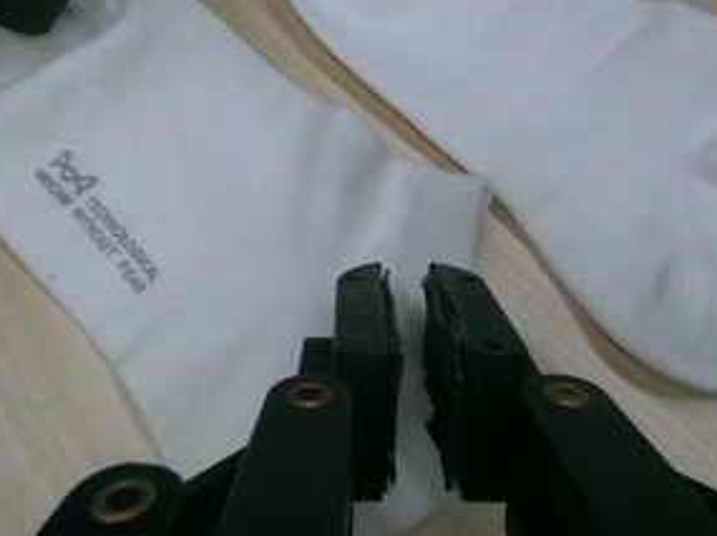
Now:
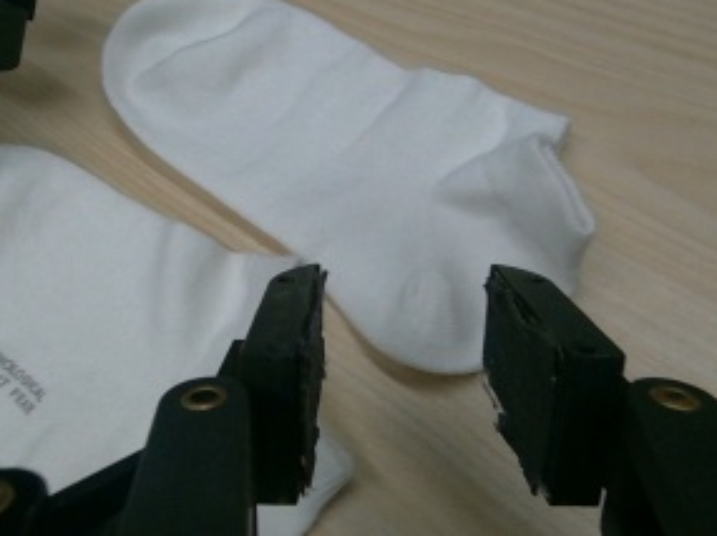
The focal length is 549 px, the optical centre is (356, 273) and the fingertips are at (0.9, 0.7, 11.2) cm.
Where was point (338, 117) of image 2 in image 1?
[559, 43]
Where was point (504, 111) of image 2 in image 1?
out of view
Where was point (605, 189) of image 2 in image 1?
out of view
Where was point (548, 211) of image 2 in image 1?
out of view
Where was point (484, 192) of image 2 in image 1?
out of view
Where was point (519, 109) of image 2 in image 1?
out of view
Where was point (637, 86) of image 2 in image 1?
out of view
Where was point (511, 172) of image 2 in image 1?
out of view
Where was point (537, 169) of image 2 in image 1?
out of view
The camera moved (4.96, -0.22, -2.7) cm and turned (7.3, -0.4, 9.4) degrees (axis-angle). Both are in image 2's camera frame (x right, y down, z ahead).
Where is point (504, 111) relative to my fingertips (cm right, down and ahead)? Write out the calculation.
Match in image 1: out of view, so can't triangulate
Depth by eye ≈ 17.1 cm
Right of the camera = (x − centre x) × depth / focal length = (504 − 356) × 17.1 / 549 = 4.6 cm
Down from the camera = (y − centre y) × depth / focal length = (111 − 273) × 17.1 / 549 = -5.0 cm
From the fingertips = (right, down, depth) − fingertips = (4.6, -5.0, 17.1) − (0.9, 0.7, 11.2) = (3.7, -5.7, 5.9) cm
Is that point where the fingertips would close? no
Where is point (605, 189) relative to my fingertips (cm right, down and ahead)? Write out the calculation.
Match in image 1: out of view, so can't triangulate
Depth by eye ≈ 15.9 cm
Right of the camera = (x − centre x) × depth / focal length = (605 − 356) × 15.9 / 549 = 7.2 cm
Down from the camera = (y − centre y) × depth / focal length = (189 − 273) × 15.9 / 549 = -2.4 cm
From the fingertips = (right, down, depth) − fingertips = (7.2, -2.4, 15.9) − (0.9, 0.7, 11.2) = (6.3, -3.1, 4.7) cm
Is that point where the fingertips would close? no
